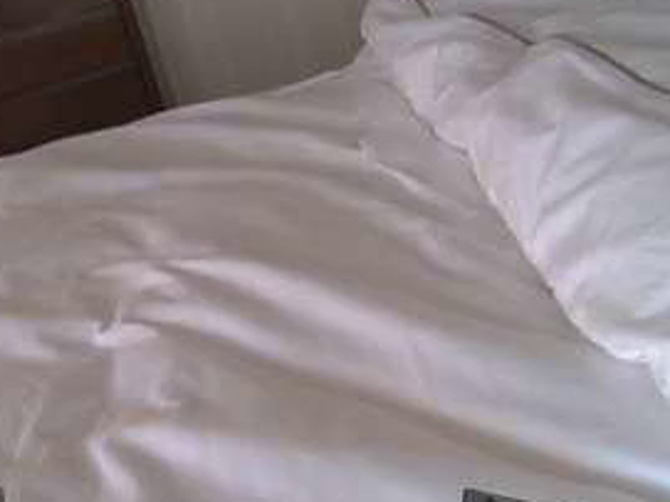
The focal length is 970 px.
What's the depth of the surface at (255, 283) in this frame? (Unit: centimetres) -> 85.4 cm.
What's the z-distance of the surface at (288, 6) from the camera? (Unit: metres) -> 3.437 m.
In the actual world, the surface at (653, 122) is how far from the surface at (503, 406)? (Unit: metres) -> 0.223 m.
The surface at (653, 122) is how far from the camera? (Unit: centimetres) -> 69.1 cm.
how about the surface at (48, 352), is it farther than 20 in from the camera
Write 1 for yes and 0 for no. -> 1
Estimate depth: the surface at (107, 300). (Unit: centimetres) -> 92.7 cm.
